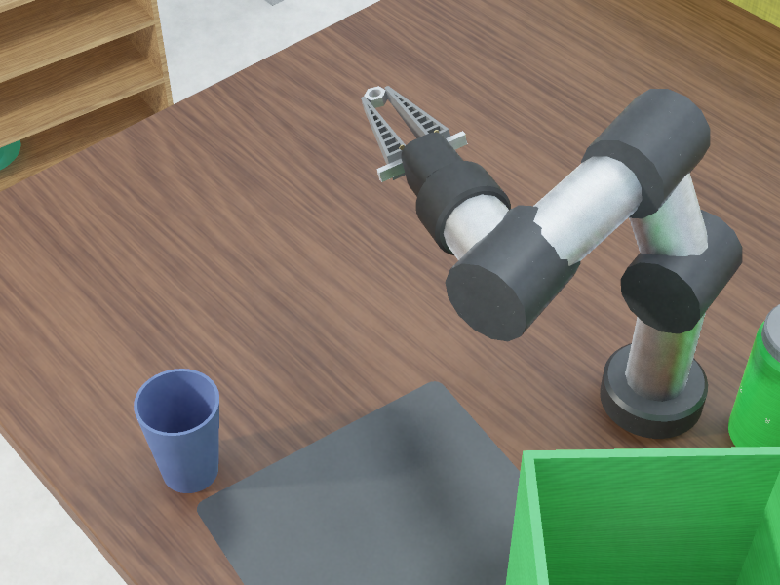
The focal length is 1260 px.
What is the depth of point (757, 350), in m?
1.109
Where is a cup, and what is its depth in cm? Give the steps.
Pixel: (177, 412)
Endpoints: (176, 369), (176, 490)
Size in pixels = 490 - 369 = 121 px
Real size ≈ 11.6 cm
Depth = focal length * real size / size in pixels = 1260 * 11.6 / 121 = 120.8 cm
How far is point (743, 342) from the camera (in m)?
1.287
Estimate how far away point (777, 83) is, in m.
1.582
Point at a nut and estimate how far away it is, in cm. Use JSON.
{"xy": [376, 97], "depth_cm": 120.3}
